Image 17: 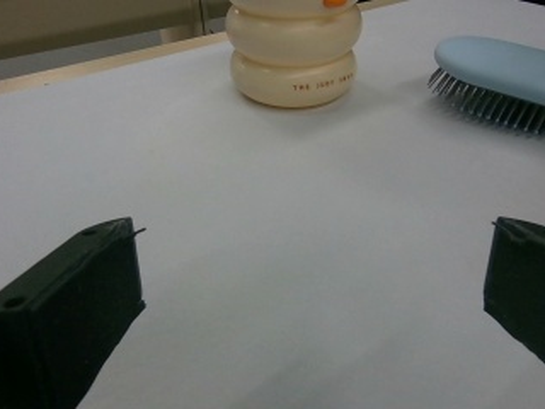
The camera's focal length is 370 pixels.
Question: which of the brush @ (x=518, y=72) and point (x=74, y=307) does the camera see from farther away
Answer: The brush @ (x=518, y=72)

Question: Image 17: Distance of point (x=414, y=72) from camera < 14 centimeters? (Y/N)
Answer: N

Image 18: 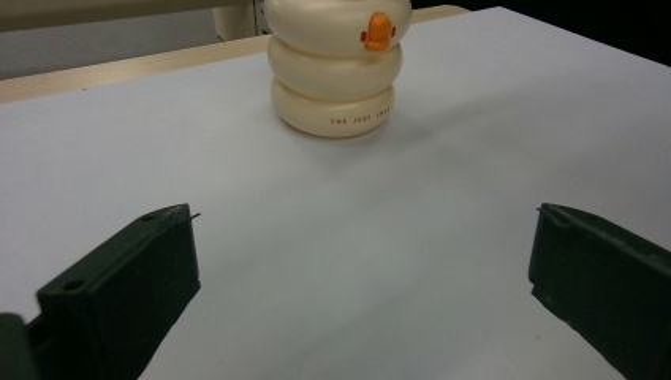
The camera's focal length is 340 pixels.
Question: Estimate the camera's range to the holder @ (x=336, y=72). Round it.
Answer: ~23 centimeters

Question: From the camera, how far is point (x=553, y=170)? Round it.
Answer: ~27 centimeters

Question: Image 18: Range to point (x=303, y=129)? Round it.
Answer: ~27 centimeters

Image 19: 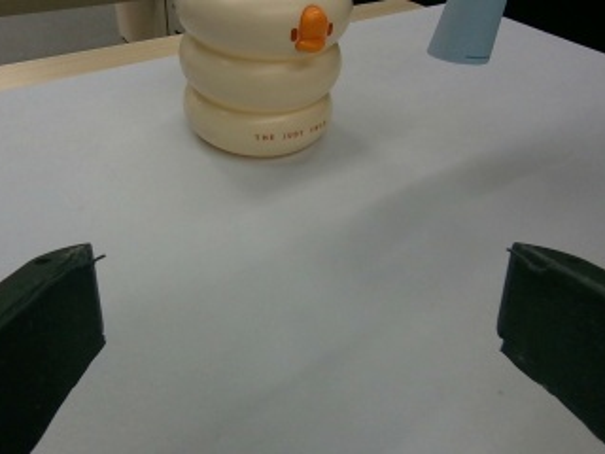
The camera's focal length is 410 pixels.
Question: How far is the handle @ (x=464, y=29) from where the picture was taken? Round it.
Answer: ~21 centimeters

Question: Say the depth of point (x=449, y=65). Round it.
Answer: ~42 centimeters

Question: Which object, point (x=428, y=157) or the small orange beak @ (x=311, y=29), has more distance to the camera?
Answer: Point (x=428, y=157)

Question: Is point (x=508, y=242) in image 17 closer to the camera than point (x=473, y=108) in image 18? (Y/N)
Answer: Y

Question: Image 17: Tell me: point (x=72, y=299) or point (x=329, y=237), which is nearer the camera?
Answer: Point (x=72, y=299)

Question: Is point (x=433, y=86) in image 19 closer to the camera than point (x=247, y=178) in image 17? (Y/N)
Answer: N

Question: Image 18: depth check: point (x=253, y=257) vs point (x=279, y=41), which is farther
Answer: Point (x=279, y=41)

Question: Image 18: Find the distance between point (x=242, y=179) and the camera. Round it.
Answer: ~24 centimeters

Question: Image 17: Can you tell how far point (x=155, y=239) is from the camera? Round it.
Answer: ~19 centimeters

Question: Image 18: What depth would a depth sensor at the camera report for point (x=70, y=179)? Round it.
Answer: ~23 centimeters

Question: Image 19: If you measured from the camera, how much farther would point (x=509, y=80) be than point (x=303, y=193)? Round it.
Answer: ~16 centimeters

